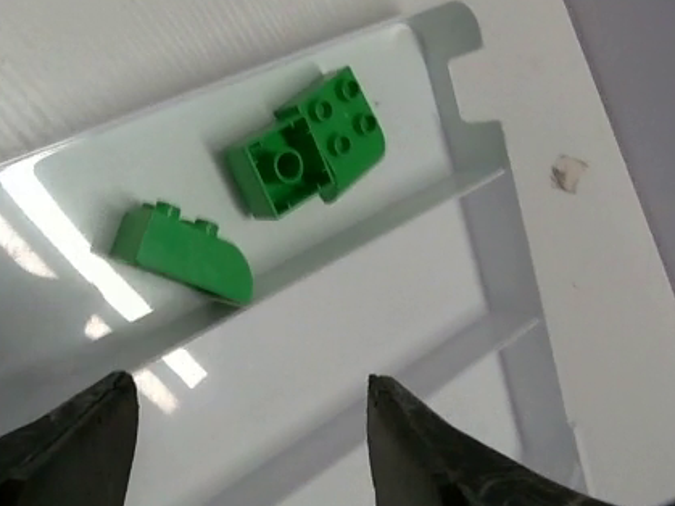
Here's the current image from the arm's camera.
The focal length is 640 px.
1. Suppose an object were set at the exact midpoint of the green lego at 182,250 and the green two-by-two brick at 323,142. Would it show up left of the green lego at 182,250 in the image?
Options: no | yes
no
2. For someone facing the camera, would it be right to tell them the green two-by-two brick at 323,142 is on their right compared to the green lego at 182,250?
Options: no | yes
no
